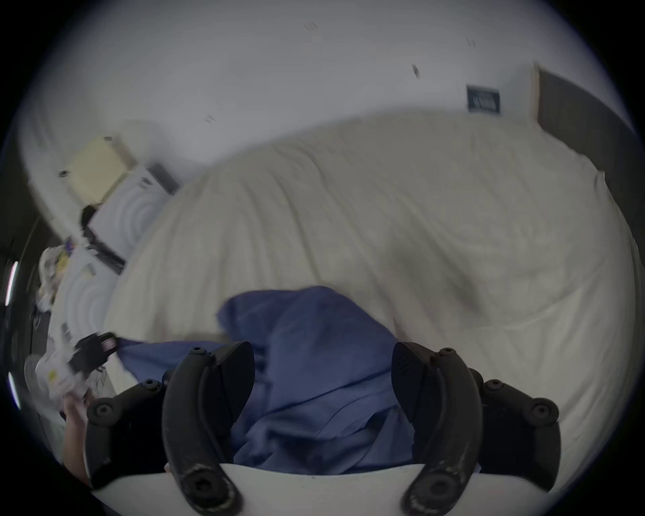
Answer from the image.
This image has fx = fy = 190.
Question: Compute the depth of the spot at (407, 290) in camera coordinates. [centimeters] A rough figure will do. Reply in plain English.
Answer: Roughly 20 cm from the viewpoint.

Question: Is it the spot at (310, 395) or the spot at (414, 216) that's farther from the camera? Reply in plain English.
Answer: The spot at (414, 216) is farther.

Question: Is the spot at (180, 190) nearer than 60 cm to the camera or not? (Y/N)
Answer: N

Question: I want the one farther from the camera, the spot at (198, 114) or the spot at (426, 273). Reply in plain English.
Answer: Farther: the spot at (198, 114)

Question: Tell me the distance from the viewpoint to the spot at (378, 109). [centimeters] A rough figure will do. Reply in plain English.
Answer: The spot at (378, 109) sits about 53 cm away.

